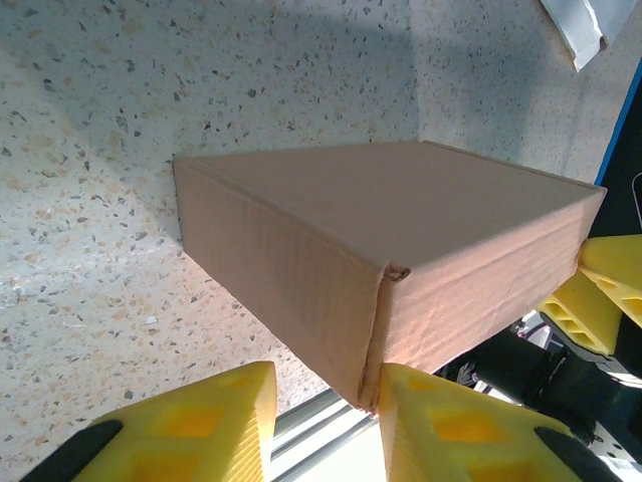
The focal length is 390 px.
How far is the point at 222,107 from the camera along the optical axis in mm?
150

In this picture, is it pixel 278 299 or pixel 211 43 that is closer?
pixel 278 299

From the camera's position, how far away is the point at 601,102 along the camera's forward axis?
17.11 inches

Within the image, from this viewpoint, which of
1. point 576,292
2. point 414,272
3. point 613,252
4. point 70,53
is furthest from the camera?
point 576,292

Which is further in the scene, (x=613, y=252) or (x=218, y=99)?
(x=613, y=252)

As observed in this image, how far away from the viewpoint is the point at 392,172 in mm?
157

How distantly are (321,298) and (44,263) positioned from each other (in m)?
0.10

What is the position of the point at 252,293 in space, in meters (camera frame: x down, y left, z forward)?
(0.017, 0.022, 0.126)

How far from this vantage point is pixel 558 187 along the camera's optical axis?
16.1 cm

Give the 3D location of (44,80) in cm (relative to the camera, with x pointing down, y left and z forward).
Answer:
(-4.6, 8.0, 11.2)

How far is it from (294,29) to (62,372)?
0.16m

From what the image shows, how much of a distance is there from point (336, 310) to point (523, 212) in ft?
0.25

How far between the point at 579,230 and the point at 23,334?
8.43 inches

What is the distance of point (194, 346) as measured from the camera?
0.598 ft

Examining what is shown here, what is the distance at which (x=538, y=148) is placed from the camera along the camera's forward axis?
363 mm

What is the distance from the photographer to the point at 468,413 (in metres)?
0.07

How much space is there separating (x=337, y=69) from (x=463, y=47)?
0.10 metres

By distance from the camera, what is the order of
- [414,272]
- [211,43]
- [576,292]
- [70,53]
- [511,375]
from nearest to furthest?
[414,272] < [70,53] < [211,43] < [576,292] < [511,375]

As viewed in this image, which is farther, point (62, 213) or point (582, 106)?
point (582, 106)

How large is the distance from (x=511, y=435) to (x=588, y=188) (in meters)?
0.14

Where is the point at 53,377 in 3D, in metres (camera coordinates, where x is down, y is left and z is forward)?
(0.051, 0.099, 0.144)

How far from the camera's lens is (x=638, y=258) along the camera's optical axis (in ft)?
0.54

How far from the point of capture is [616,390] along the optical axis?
32.9 centimetres
